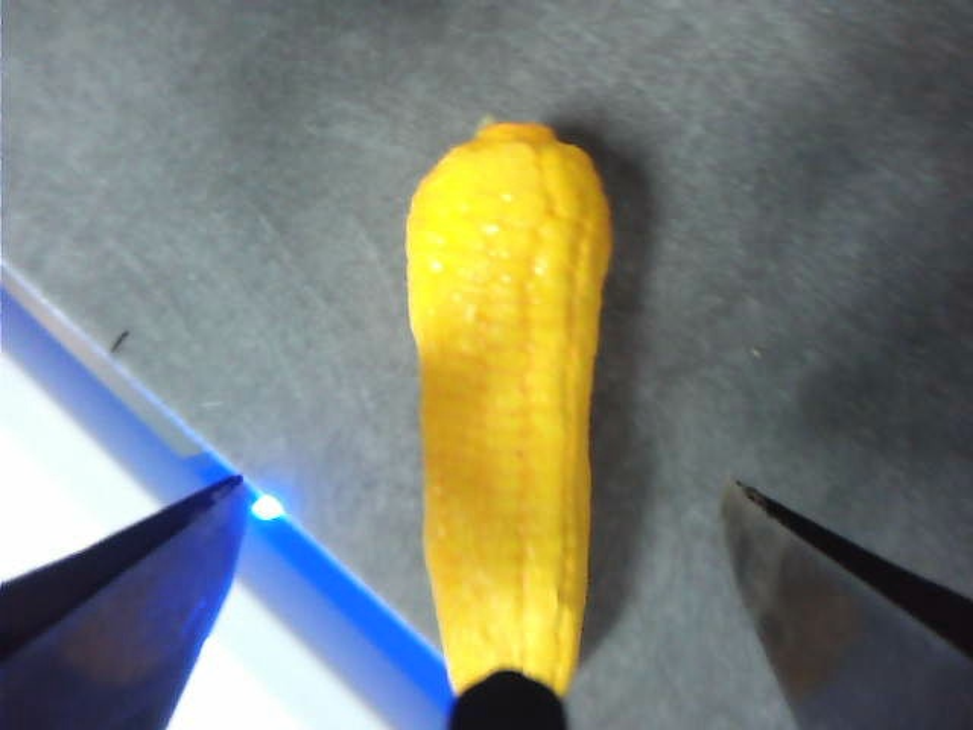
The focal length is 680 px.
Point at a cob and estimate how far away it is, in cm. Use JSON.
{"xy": [508, 397], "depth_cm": 13.4}
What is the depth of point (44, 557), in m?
0.221
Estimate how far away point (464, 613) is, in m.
0.141
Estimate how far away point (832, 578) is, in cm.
8.1
